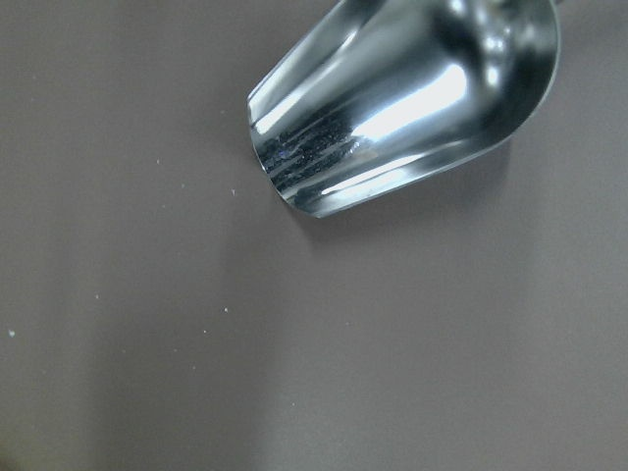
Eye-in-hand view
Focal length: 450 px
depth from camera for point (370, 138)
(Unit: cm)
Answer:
22.1 centimeters
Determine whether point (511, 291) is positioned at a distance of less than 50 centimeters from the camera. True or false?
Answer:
true
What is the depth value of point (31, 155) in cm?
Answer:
24.5 centimeters
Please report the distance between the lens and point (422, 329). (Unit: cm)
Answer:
23.9 centimeters
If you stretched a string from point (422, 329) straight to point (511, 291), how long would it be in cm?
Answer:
5.1 centimeters
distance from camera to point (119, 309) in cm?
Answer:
24.3 centimeters
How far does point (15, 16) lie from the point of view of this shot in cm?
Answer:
24.5 centimeters
